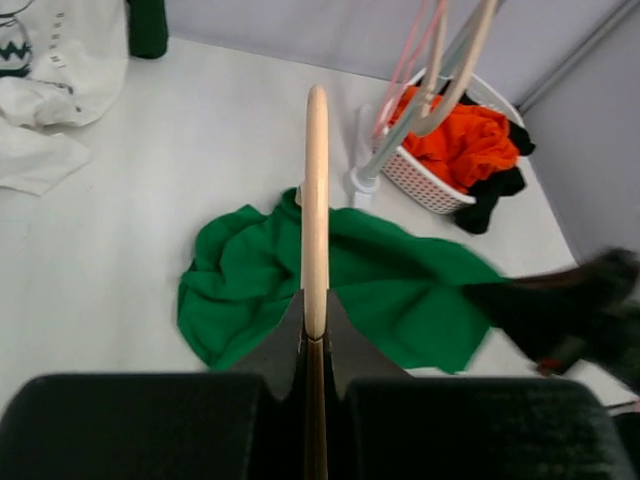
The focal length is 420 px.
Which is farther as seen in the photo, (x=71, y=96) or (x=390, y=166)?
(x=390, y=166)

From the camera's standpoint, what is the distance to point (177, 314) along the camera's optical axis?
51.7cm

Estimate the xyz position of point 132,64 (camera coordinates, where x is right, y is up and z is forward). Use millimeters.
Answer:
(-304, 284, 678)

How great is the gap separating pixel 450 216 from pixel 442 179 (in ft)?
0.279

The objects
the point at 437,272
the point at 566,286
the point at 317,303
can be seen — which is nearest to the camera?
the point at 317,303

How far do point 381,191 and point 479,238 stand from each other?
212mm

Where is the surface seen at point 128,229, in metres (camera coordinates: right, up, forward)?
(-0.251, 0.013, 0.546)

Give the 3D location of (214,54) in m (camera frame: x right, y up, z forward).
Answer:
(-0.190, 0.337, 0.759)

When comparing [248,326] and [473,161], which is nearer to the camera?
[248,326]

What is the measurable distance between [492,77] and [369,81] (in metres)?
0.341

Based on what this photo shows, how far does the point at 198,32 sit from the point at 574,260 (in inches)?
33.92

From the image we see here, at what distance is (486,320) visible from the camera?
37.7cm

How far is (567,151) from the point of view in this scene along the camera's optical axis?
99.6 centimetres

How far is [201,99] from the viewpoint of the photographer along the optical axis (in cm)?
69.7

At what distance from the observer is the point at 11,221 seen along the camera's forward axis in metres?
0.499

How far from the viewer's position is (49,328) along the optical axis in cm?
46.1

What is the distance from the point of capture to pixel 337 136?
0.770 m

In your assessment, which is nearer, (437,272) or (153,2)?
(437,272)

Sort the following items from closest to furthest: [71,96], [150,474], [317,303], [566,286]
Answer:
[150,474]
[317,303]
[566,286]
[71,96]

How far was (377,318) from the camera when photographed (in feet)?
1.357

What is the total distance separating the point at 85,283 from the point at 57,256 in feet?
0.156

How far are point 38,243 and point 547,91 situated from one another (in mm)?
1122

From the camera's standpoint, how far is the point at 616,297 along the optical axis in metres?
0.281
